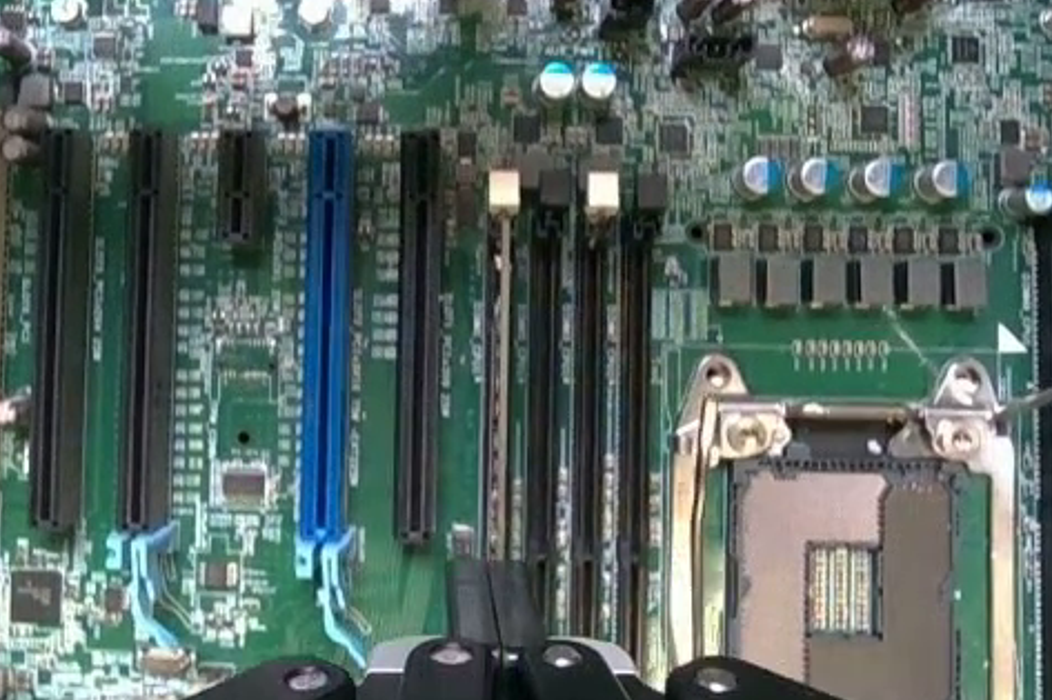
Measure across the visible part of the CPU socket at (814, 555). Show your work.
Actual size ≈ 7.7 cm
Edges: (670, 553), (1013, 559)
Size in the image = √((1013 − 670)² + (559 − 553)²) = 343 px
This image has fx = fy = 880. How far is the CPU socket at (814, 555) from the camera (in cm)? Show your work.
Depth = focal length × actual size ÷ size in the image = 880 × 7.7 ÷ 343 = 19.8 cm
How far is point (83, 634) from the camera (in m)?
0.200
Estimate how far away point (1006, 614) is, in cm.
19.4
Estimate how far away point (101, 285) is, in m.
0.203
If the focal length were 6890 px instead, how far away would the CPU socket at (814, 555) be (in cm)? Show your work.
Depth = focal length × actual size ÷ size in the image = 6890 × 7.7 ÷ 343 = 154.7 cm
